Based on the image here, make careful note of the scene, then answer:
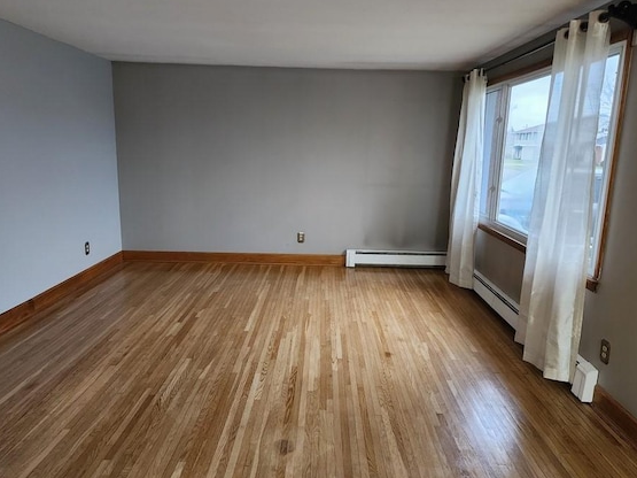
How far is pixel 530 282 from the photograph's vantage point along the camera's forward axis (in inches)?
116

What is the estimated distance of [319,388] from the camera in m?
2.58

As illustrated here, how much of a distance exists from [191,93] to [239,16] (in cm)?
227

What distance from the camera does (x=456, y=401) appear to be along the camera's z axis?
2488mm

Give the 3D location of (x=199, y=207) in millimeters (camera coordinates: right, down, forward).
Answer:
(-1390, -366, 5170)

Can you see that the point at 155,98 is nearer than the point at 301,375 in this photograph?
No

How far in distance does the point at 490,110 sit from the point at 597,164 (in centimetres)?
205

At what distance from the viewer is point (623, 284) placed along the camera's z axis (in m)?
2.30

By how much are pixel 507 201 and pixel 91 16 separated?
360cm

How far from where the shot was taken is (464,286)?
14.7ft

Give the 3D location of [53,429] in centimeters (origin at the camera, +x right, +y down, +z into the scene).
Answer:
(-130, 93, 217)

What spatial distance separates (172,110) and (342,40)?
2.36 meters

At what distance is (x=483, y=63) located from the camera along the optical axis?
14.5ft

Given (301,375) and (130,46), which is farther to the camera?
(130,46)

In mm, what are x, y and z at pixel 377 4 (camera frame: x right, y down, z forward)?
(332, -1333, 2541)

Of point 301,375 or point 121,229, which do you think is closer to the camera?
point 301,375

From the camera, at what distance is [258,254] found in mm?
5265

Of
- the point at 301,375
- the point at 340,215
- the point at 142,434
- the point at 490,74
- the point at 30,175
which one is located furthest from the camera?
the point at 340,215

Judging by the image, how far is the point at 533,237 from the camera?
291 cm

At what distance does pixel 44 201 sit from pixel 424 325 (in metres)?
3.29

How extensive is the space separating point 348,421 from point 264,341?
1074 mm

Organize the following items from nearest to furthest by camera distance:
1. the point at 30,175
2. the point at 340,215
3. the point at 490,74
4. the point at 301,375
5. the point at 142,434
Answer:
the point at 142,434, the point at 301,375, the point at 30,175, the point at 490,74, the point at 340,215

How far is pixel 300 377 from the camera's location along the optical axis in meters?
2.71
